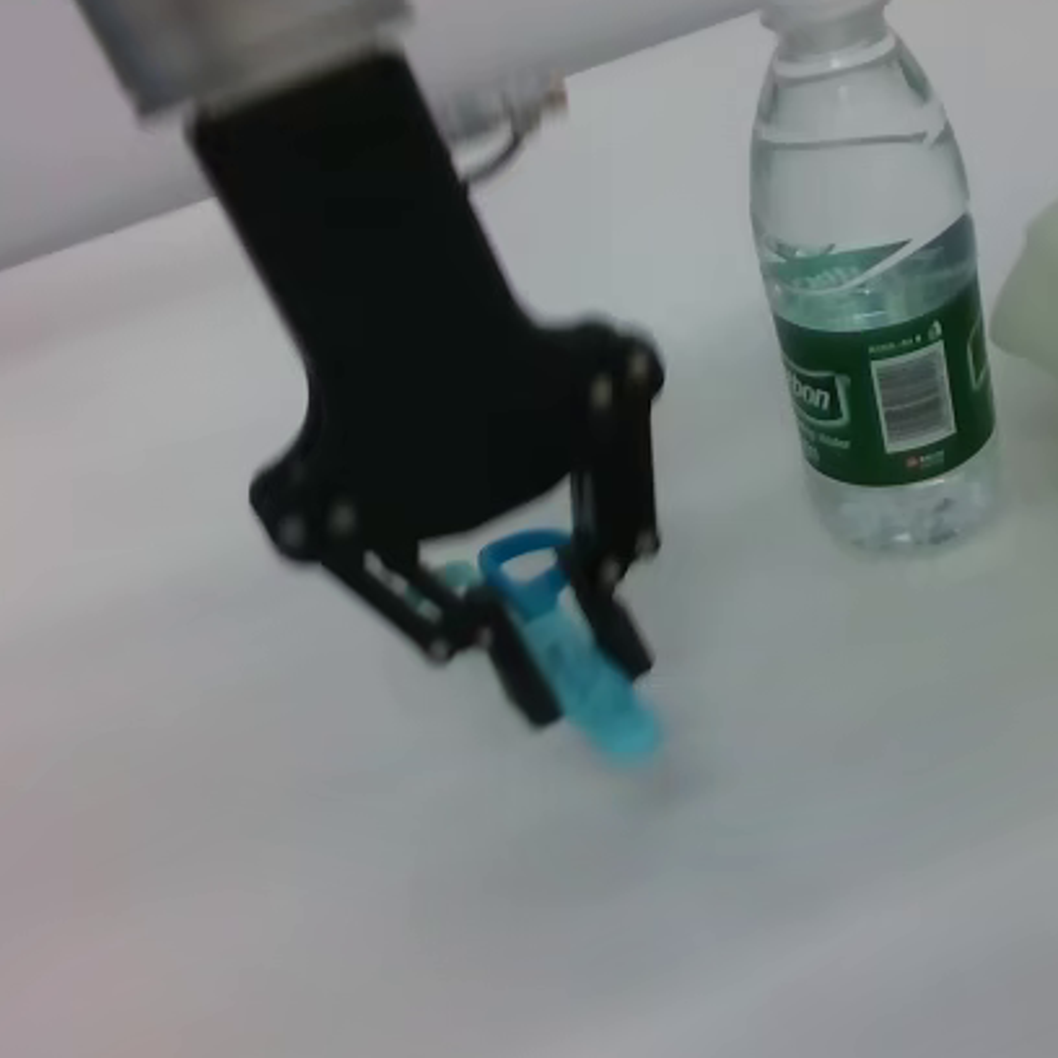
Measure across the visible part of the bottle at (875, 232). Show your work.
Real size ≈ 5.7 cm
Edges: (759, 249), (969, 219)
Size in pixels = √((969 - 759)² + (249 - 219)²) = 212 px
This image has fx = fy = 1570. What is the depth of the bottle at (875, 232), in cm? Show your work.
Depth = focal length × real size / size in pixels = 1570 × 5.7 / 212 = 42.2 cm
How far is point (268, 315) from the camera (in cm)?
68.3
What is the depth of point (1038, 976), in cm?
34.9
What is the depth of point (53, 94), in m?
0.758
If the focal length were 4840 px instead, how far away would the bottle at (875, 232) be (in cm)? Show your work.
Depth = focal length × real size / size in pixels = 4840 × 5.7 / 212 = 130.1 cm
